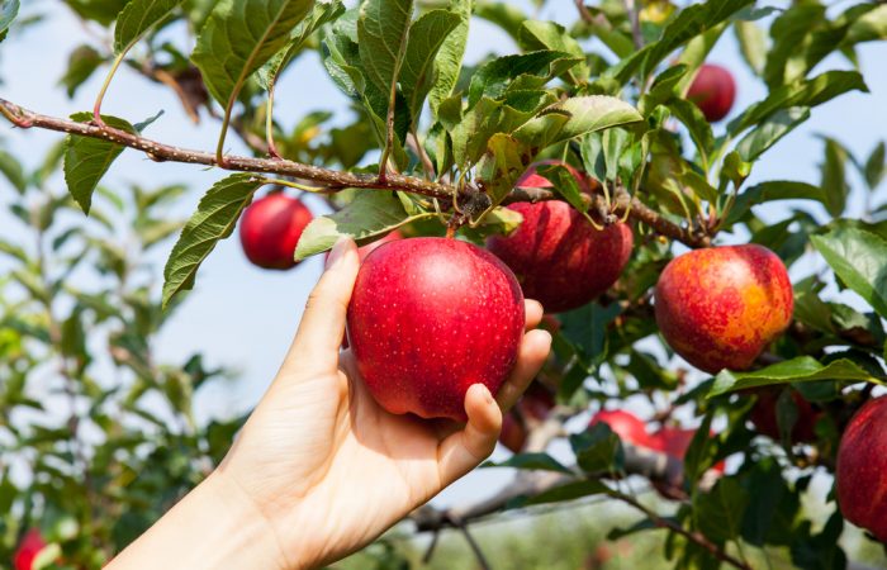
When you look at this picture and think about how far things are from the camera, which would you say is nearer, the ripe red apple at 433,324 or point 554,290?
the ripe red apple at 433,324
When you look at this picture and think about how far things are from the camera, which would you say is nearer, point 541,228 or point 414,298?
point 414,298
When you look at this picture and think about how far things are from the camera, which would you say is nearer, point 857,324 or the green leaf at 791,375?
the green leaf at 791,375
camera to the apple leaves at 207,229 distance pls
65.2 cm
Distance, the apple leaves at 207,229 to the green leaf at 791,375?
28.1 cm
